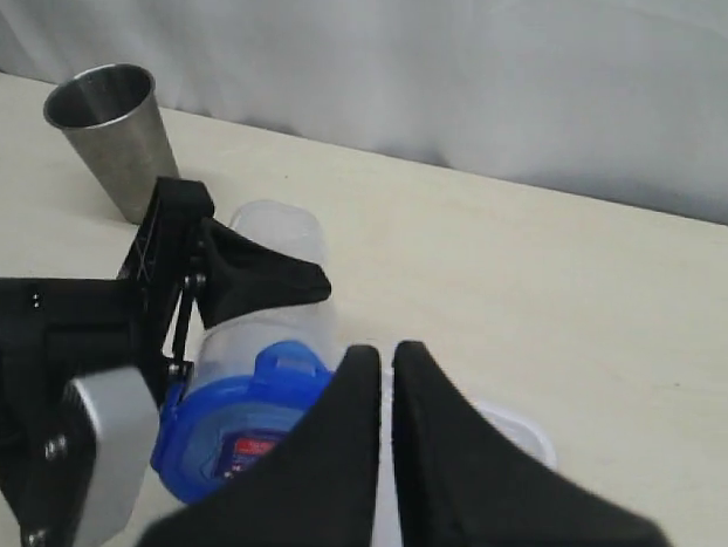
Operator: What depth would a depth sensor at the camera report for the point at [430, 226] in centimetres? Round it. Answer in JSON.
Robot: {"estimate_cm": 53}
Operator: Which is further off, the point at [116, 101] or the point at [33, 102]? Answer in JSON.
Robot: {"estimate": "point at [33, 102]"}
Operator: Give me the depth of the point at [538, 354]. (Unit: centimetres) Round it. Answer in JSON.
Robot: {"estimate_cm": 44}
